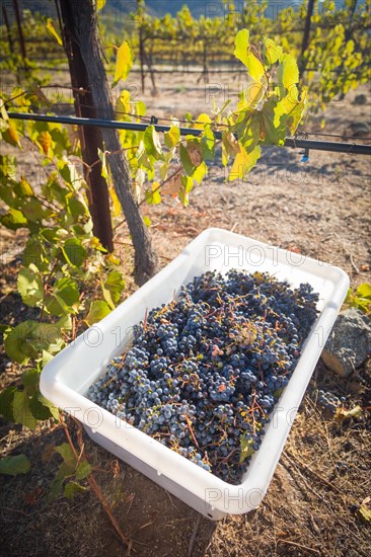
What is the longest measurement of the yellow grape leaf at (247, 55)? Roughly is fine. about 9 cm
What's the distance from my viewpoint to the yellow grape leaf at (247, 55)? Roughly is fine. about 77 cm
